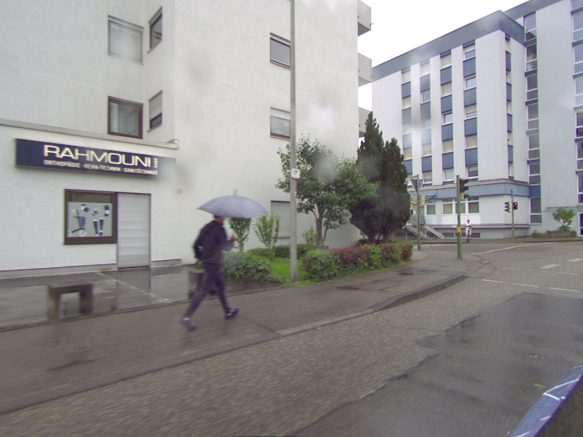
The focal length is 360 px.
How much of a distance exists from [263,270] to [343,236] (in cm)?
856

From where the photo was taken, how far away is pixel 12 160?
314 inches

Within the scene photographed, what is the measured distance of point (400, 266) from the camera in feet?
38.2

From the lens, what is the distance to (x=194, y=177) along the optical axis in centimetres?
1126

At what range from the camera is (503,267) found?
11457mm

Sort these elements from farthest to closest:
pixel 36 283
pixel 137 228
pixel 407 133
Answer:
pixel 407 133
pixel 137 228
pixel 36 283

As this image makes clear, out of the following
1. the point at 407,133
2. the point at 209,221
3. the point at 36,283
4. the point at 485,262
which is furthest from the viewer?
the point at 407,133

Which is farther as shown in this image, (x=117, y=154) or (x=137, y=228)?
(x=137, y=228)

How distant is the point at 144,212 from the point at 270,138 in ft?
17.8

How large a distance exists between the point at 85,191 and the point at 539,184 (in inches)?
1545

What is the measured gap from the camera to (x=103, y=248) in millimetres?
9352

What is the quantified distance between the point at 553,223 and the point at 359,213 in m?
30.2

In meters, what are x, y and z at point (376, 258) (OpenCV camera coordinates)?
(2.38, 1.09, 10.42)

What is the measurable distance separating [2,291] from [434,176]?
37.4m

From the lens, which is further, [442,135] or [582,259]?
[442,135]

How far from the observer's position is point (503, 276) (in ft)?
31.9

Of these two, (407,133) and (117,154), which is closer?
(117,154)

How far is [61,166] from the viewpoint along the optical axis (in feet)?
27.9

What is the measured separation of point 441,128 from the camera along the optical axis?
3749 centimetres

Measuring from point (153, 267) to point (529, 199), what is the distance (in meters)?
37.0

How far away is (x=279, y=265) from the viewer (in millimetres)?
9978

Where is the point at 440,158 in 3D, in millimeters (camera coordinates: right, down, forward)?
(14951, -5792, 37669)

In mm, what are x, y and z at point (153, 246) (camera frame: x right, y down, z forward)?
(-4020, 795, 10308)
